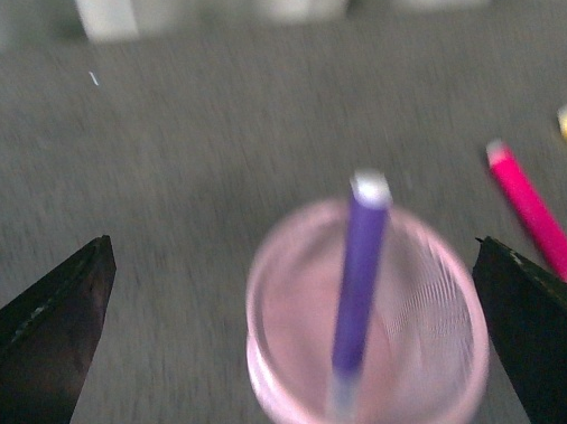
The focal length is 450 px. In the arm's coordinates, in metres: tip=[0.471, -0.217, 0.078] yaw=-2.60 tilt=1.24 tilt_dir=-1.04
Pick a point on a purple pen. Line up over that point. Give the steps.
Purple pen: at (370, 200)
Going straight down, the gripper lands at: (260, 364)
Gap right in the image ≈ 0.035 m
Gap up in the image ≈ 0.040 m
Image right, in the arm's axes = (cos(yaw), sin(yaw)) = (cos(-2.60), sin(-2.60)) = (-0.857, -0.516)
Image up, in the arm's axes = (-sin(yaw), cos(yaw)) = (0.516, -0.857)
Move = gap right × image right + gap up × image up = 0.035 × (-0.857, -0.516) + 0.040 × (0.516, -0.857) = (-0.009, -0.052) m
Target = tip + move = (0.471, -0.217) + (-0.009, -0.052) = (0.462, -0.269) m
Distance to move = √((-0.009)² + (-0.052)²) = 0.053 m
Lined up to begin with (within 0.02 m)? 0.053 ≥ 0.02, so no
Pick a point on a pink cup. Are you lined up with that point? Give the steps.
Pink cup: at (443, 367)
Going straight down, the gripper lands at: (260, 364)
Gap right in the image ≈ 0.067 m
Gap up in the image ≈ -0.001 m
Image right, in the arm's axes = (cos(yaw), sin(yaw)) = (cos(-2.60), sin(-2.60)) = (-0.857, -0.516)
Image up, in the arm's axes = (-sin(yaw), cos(yaw)) = (0.516, -0.857)
Move = gap right × image right + gap up × image up = 0.067 × (-0.857, -0.516) + (-0.001) × (0.516, -0.857) = (-0.058, -0.034) m
Target = tip + move = (0.471, -0.217) + (-0.058, -0.034) = (0.413, -0.251) m
Distance to move = √((-0.058)² + (-0.034)²) = 0.067 m
Lined up (within 0.02 m)? 0.067 ≥ 0.02, so no
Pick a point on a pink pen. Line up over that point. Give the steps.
Pink pen: at (552, 242)
Going straight down, the gripper lands at: (260, 364)
Gap right in the image ≈ 0.207 m
Gap up in the image ≈ 0.106 m
Image right, in the arm's axes = (cos(yaw), sin(yaw)) = (cos(-2.60), sin(-2.60)) = (-0.857, -0.516)
Image up, in the arm's axes = (-sin(yaw), cos(yaw)) = (0.516, -0.857)
Move = gap right × image right + gap up × image up = 0.207 × (-0.857, -0.516) + 0.106 × (0.516, -0.857) = (-0.123, -0.198) m
Target = tip + move = (0.471, -0.217) + (-0.123, -0.198) = (0.348, -0.415) m
Distance to move = √((-0.123)² + (-0.198)²) = 0.233 m
Lined up to begin with (within 0.02 m)? 0.233 ≥ 0.02, so no
